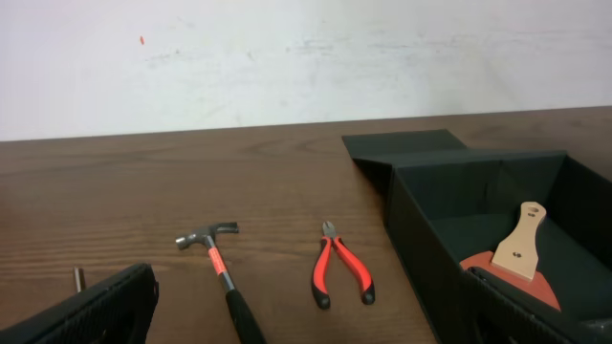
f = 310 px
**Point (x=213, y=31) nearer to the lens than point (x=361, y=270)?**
No

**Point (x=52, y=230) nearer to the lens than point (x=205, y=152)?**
Yes

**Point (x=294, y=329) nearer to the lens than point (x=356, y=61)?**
Yes

